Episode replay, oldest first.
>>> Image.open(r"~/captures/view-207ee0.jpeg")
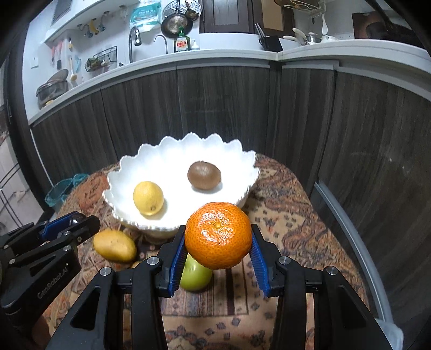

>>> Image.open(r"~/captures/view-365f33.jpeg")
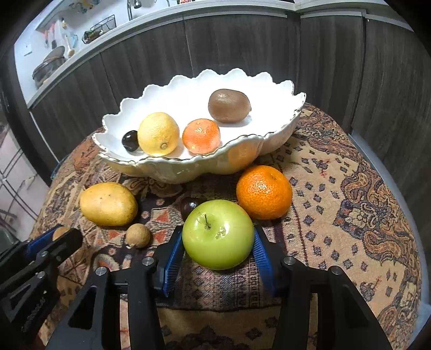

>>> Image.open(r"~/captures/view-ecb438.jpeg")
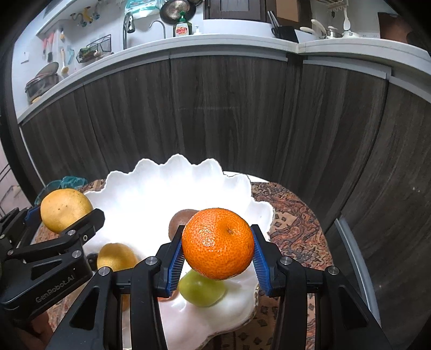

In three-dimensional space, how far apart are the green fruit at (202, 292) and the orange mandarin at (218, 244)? Best guess: 8.8cm.
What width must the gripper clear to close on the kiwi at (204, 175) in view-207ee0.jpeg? About 6.4cm, judging by the image.
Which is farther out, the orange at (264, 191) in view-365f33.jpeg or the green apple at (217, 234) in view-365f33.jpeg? The more distant is the orange.
